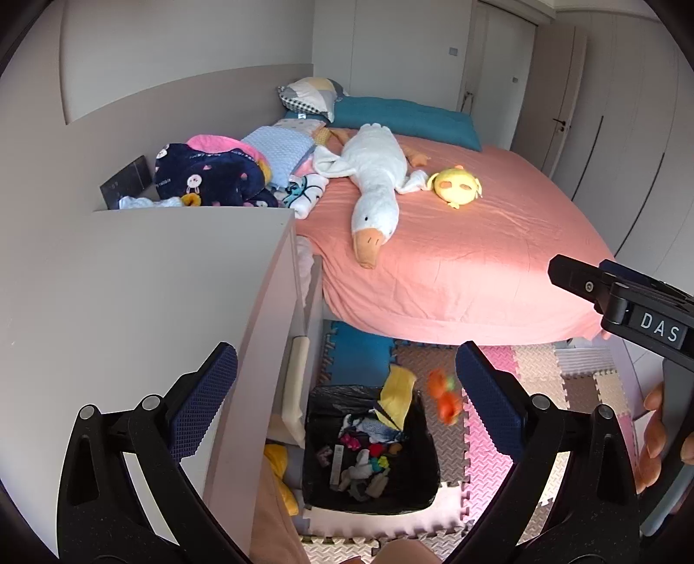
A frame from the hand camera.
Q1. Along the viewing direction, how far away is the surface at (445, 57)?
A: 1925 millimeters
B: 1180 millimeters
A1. A

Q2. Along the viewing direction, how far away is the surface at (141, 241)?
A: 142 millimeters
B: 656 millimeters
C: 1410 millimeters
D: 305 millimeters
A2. D

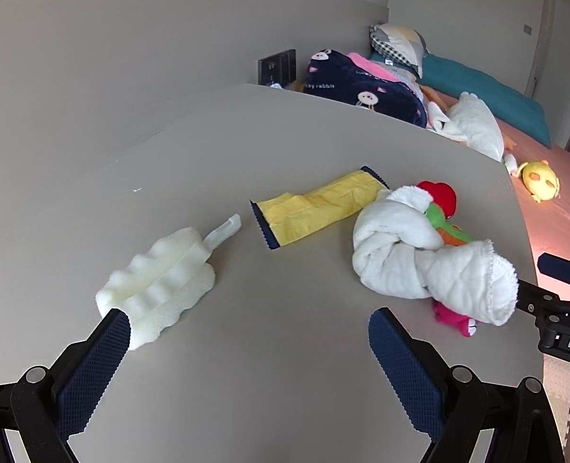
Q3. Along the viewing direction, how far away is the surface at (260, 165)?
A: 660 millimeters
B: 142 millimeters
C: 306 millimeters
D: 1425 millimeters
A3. C

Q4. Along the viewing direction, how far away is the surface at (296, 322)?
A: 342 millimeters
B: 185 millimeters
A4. B

